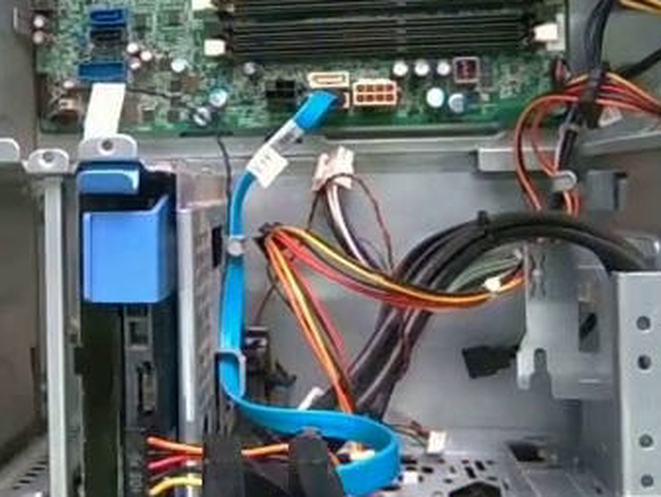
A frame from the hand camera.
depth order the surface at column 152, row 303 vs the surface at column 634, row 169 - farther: surface at column 634, row 169
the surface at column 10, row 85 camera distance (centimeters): 33
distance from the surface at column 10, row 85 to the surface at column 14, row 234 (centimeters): 7
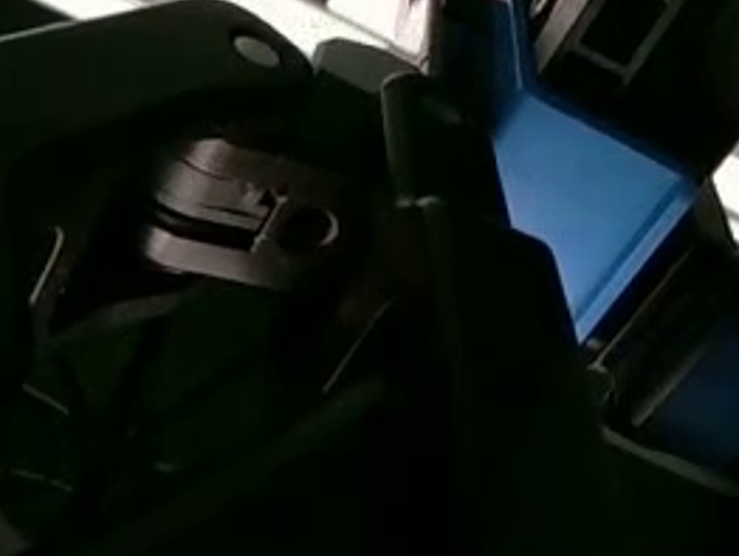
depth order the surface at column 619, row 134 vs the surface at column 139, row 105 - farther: surface at column 619, row 134
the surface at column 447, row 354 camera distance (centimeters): 8
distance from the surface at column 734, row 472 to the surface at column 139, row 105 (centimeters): 6
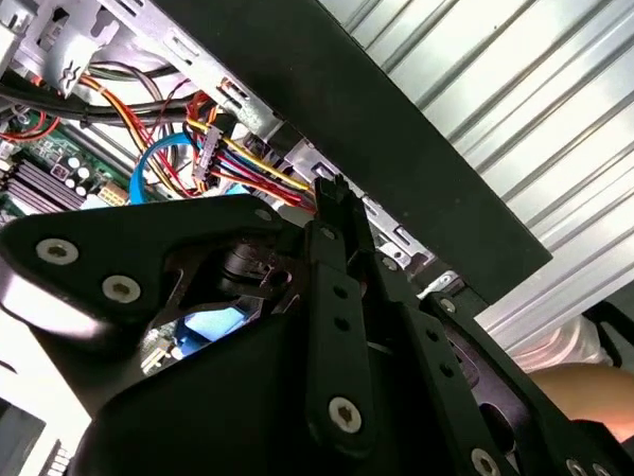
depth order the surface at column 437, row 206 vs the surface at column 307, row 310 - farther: surface at column 437, row 206
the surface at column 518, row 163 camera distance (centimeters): 36
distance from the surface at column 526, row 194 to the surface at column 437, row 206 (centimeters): 24
